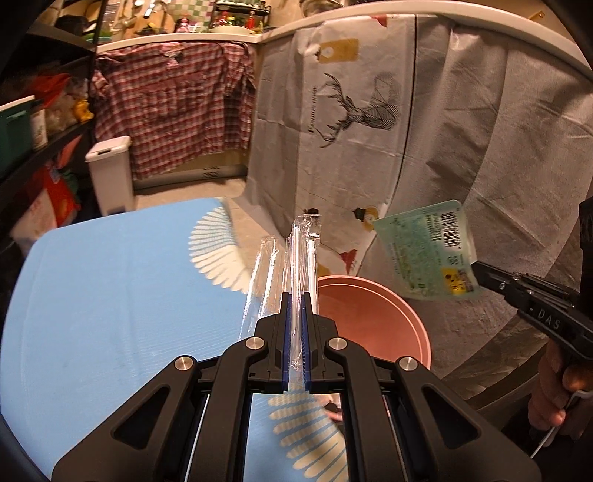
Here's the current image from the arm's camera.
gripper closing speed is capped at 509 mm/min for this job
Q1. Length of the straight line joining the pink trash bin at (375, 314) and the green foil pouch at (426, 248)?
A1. ~0.256m

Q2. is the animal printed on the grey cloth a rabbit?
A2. no, it's a deer with antlers.

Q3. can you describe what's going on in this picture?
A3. a black gripper holds some clear crinkly plastic by a blue surface, while a second gripper on the right holds a light green packet near a pink bin, in what looks like a kitchen.

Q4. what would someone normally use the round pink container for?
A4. it's normally used for holding trash or other odds and ends.

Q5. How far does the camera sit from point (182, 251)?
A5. ~0.325m

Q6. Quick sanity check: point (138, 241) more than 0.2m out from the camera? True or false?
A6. True

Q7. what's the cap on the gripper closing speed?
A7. 509 mm/min

